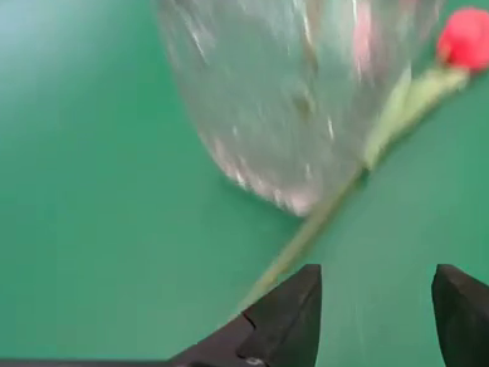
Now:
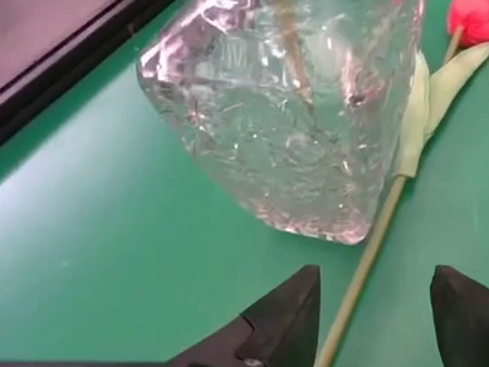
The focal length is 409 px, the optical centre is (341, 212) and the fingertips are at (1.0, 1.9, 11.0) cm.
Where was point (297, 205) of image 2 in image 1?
[261, 154]
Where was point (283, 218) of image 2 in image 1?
[239, 163]
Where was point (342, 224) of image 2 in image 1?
[298, 190]
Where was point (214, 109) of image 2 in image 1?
[216, 30]
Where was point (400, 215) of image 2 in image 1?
[350, 201]
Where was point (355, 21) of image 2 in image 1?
out of view
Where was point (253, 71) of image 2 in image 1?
[269, 8]
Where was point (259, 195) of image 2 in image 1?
[225, 131]
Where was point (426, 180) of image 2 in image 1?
[380, 176]
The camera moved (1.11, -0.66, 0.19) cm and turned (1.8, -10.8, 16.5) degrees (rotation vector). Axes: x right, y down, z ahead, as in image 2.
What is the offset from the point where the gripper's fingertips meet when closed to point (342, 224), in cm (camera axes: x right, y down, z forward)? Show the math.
Match in image 1: (298, 190)
Lens distortion: small
With the camera's turn undone = (298, 190) rotated by (-1.8, 10.8, -16.5) degrees = (372, 205)
Parallax in x = 372 − 342 = 30 px
Pixels from centre = 372 − 341 = 31 px
Depth = (focal length × move right − pixels from centre × move ahead) / parallax = (409 × 1.11 − 31 × 0.19) / 30 = (453.99 − 5.89) / 30 = 448.1 / 30 = 14.9 cm
Right of the camera = (x − centre x) × depth / focal length = (342 − 341) × 14.9 / 409 = 0.0 cm
Down from the camera = (y − centre y) × depth / focal length = (224 − 212) × 14.9 / 409 = 0.4 cm
Offset = (right, down, depth) − fingertips = (0.0, 0.4, 14.9) − (1.0, 1.9, 11.0) = (-1.0, -1.5, 3.9) cm
Between the fingers? no
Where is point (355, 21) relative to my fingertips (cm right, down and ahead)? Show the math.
Match in image 1: out of view, so can't triangulate
Depth by eye ≈ 9.4 cm
Right of the camera = (x − centre x) × depth / focal length = (355 − 341) × 9.4 / 409 = 0.3 cm
Down from the camera = (y − centre y) × depth / focal length = (21 − 212) × 9.4 / 409 = -4.4 cm
Offset = (right, down, depth) − fingertips = (0.3, -4.4, 9.4) − (1.0, 1.9, 11.0) = (-0.7, -6.3, -1.6) cm
Between the fingers? no
